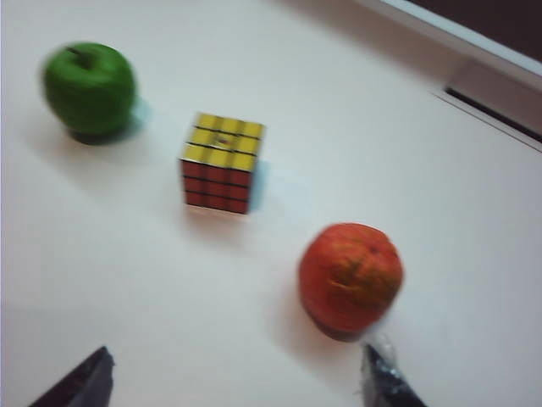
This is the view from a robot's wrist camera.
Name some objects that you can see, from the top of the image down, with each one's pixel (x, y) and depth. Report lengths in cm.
1. green apple: [91, 87]; 34.9 cm
2. rubik's cube: [218, 158]; 31.8 cm

